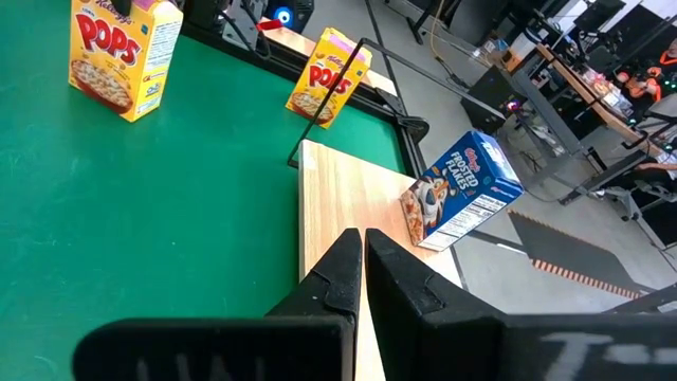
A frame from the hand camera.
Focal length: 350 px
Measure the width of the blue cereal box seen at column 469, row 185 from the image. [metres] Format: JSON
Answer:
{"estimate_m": 0.080}
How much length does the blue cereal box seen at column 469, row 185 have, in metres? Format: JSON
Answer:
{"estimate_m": 0.128}
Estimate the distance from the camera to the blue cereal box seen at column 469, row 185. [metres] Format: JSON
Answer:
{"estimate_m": 0.342}
